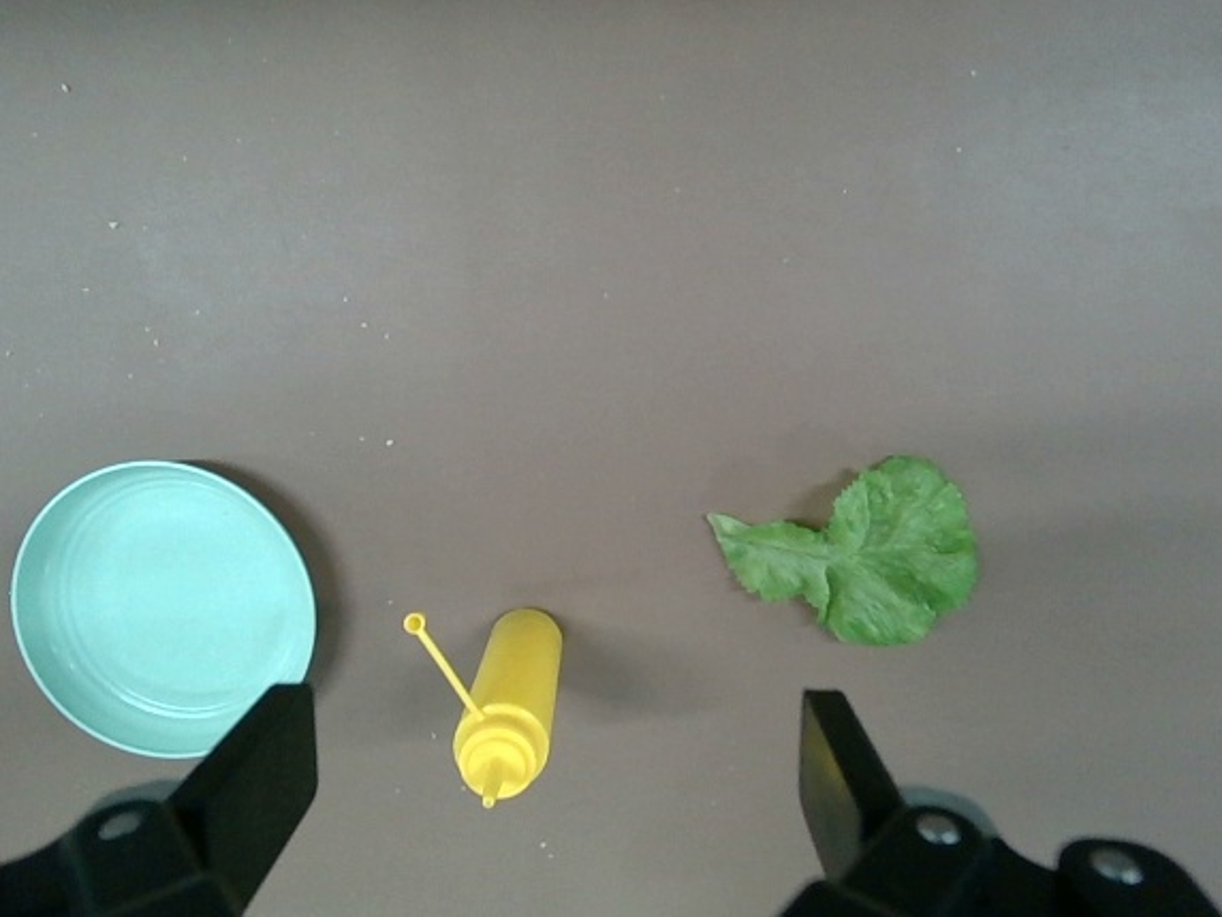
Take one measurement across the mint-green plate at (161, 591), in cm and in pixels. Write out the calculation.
Real size ~ 19.3 cm
Edges: (43, 690), (272, 516)
Apparent size = sqrt((272 - 43)**2 + (690 - 516)**2) = 288 px
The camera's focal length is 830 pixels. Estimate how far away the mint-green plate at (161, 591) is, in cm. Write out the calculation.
Distance from the camera = focal length * real size / apparent size = 830 * 19.3 / 288 = 55.6 cm
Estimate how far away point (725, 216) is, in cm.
51.1
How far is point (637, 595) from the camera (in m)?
0.542
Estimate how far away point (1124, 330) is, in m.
0.510
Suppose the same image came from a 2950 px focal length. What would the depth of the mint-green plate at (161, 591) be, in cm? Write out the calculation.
Distance from the camera = focal length * real size / apparent size = 2950 * 19.3 / 288 = 197.7 cm
